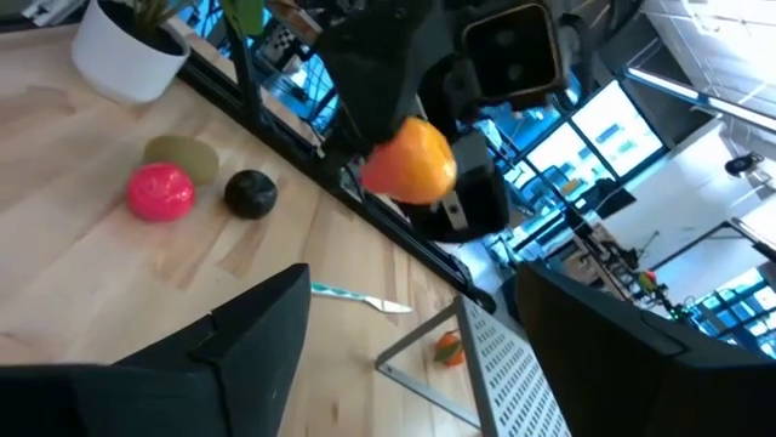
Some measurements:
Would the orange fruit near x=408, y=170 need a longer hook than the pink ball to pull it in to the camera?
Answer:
no
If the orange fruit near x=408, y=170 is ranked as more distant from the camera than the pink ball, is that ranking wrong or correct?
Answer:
wrong
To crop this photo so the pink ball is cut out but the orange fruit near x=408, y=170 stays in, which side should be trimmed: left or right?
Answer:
left
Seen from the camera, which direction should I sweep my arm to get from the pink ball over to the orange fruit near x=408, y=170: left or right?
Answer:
right
